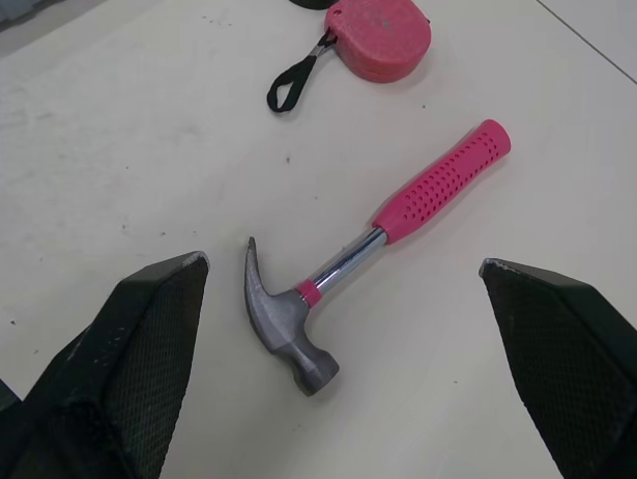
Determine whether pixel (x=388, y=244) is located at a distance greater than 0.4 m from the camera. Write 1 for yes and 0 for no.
0
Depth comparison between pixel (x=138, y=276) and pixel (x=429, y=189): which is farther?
Pixel (x=429, y=189)
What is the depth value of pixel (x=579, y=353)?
Around 0.07 m
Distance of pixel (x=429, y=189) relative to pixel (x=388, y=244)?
Around 0.04 m
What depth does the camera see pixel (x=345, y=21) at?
Around 0.23 m
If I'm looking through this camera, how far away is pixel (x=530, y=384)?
Around 0.08 m
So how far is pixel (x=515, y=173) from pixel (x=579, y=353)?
Around 0.20 m
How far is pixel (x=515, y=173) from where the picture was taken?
Around 0.24 m
